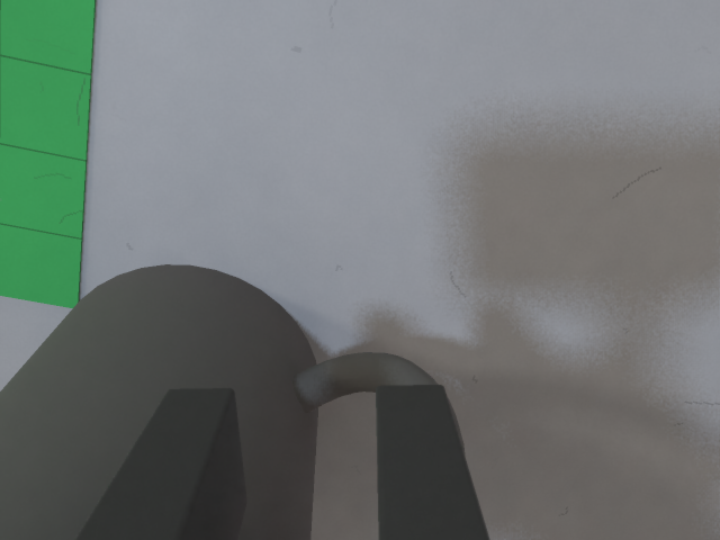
i need the depth for the mug at column 154, row 352

13.7 cm

What distance separates the spot at column 523, row 363 from the camera?

19.6 cm

camera to the spot at column 515, row 215 distance pls

17.8 cm

Say the depth of the spot at column 173, row 181.

17.2 cm

What distance is the spot at column 80, row 294 from the camera at?

18.4 cm

How far is the spot at column 637, row 160 from me, looking through this camera?

17.2 cm

What depth does the camera see the spot at column 208, row 83 at?

16.2 cm

